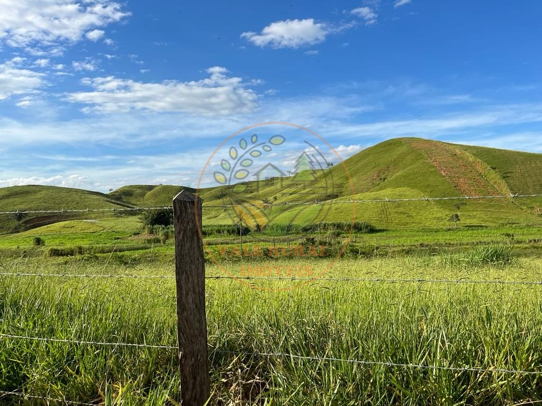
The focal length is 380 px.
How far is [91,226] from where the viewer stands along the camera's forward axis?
5716cm

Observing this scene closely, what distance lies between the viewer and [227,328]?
3.62 m

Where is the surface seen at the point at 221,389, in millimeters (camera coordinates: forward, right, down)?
(3152, -415, 1565)

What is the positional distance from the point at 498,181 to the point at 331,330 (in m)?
81.5

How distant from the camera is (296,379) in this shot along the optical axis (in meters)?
2.97

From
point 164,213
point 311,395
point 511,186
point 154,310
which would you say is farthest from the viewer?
point 511,186

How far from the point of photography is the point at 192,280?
2.72 metres

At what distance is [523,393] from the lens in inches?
115

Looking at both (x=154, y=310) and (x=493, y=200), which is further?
(x=493, y=200)

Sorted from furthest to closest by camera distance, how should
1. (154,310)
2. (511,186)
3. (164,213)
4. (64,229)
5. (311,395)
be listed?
(511,186) → (64,229) → (164,213) → (154,310) → (311,395)

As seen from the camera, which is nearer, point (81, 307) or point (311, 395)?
point (311, 395)

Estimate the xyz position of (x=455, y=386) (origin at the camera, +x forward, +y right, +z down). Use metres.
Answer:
(2.87, 1.41, 1.40)

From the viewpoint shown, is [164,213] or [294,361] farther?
[164,213]

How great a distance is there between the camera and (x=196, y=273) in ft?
8.97

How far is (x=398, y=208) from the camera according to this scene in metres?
57.1

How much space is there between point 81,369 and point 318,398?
203cm

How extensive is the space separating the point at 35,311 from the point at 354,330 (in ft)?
11.1

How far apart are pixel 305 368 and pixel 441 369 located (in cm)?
104

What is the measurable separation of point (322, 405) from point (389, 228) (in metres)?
49.9

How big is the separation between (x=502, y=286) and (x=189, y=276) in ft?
12.4

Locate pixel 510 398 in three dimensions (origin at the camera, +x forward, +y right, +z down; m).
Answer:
(2.82, 1.80, 1.47)

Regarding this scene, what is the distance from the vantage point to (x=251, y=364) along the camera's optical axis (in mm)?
3359

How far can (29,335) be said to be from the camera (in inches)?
146
